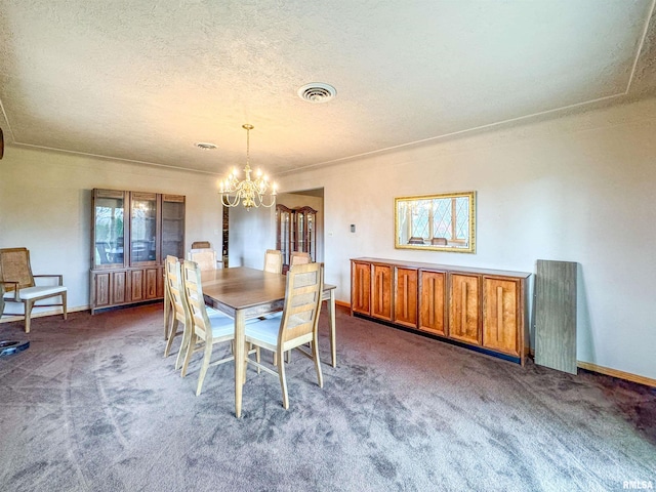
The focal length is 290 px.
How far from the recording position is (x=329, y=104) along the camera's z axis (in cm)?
266

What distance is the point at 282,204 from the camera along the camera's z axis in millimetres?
6633

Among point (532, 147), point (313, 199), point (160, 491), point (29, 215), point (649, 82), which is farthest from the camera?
point (313, 199)

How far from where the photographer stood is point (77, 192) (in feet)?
14.9

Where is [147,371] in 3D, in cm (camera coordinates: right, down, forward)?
(-163, 113, 265)

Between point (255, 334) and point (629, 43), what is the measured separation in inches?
124

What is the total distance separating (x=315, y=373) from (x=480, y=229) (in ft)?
8.19

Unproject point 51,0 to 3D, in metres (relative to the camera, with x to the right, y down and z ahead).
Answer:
(-1.40, -1.24, 1.49)

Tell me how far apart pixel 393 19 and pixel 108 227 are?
195 inches

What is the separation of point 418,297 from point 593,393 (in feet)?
5.57

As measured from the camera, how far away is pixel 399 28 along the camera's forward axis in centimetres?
167

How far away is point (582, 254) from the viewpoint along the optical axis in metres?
2.81

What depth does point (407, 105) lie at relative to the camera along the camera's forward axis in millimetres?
2682

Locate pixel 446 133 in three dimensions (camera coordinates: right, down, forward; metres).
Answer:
(1.38, -1.30, 3.42)

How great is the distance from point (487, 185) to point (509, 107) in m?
0.93

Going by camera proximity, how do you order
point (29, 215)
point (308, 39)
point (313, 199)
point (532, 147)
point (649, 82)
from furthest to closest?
point (313, 199)
point (29, 215)
point (532, 147)
point (649, 82)
point (308, 39)

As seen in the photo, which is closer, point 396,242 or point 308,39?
point 308,39

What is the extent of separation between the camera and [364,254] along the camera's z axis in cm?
474

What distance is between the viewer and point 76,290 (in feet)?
15.1

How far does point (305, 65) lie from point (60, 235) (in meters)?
4.68

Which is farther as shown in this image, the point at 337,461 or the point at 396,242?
the point at 396,242

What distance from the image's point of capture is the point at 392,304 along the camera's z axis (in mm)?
3879
